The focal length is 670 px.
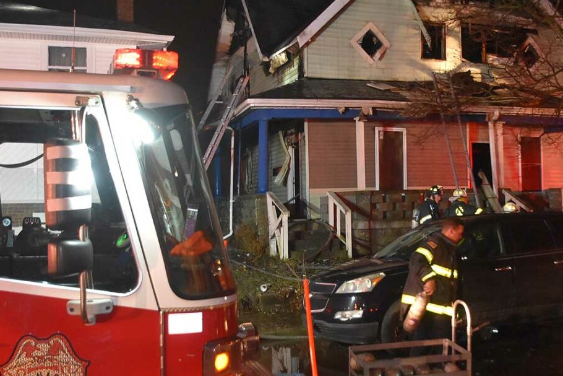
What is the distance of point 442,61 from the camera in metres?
17.9

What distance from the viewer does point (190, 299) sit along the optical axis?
2.87m

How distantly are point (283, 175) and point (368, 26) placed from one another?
14.7ft

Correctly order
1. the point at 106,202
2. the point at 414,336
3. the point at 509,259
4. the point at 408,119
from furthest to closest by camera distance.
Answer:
the point at 408,119 > the point at 509,259 > the point at 414,336 > the point at 106,202

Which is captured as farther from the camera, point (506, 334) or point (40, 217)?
point (506, 334)

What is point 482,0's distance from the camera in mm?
15878

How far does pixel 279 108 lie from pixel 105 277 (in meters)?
12.6

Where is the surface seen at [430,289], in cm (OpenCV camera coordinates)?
(133, 91, 591)

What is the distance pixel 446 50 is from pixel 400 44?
131cm

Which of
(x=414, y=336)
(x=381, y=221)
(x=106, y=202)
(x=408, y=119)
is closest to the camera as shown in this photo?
(x=106, y=202)

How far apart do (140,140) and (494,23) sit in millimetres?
13325

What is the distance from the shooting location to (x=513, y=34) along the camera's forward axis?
17460mm

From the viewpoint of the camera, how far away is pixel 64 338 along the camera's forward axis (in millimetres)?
2782

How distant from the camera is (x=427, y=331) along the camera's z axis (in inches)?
250

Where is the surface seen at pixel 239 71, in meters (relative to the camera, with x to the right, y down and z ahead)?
(-1.37, -3.84, 22.45)

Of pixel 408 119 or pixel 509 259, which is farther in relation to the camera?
pixel 408 119

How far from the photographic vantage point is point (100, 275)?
3000 millimetres

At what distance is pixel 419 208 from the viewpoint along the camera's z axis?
12289 millimetres

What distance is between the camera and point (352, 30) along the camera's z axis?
17416mm

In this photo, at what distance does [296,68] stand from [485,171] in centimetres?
581

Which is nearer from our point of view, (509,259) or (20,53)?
(509,259)

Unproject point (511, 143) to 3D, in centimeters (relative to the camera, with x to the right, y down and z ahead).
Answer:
(635, -124, 1811)

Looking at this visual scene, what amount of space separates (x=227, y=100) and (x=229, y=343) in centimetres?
1761
